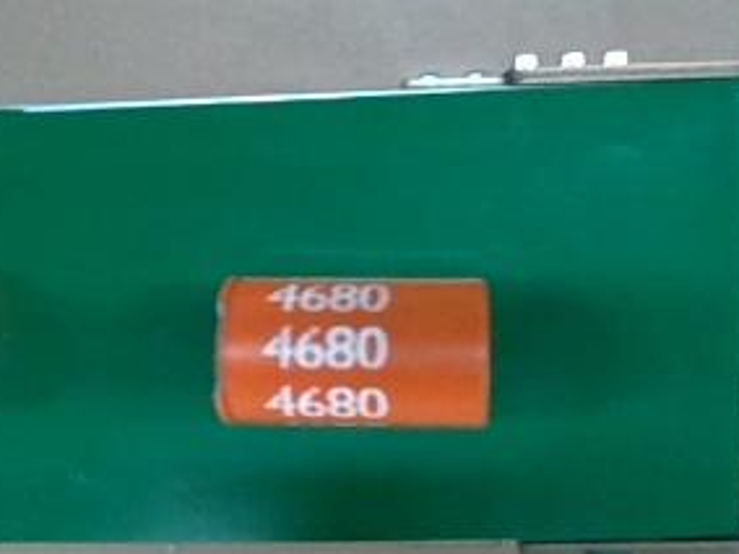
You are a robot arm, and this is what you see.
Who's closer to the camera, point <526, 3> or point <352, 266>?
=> Point <352, 266>.
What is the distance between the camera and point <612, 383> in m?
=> ~0.33 metres.
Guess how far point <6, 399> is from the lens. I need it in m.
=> ~0.34 metres.
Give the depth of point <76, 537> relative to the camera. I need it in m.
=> ~0.34 metres.
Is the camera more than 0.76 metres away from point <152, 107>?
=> No.
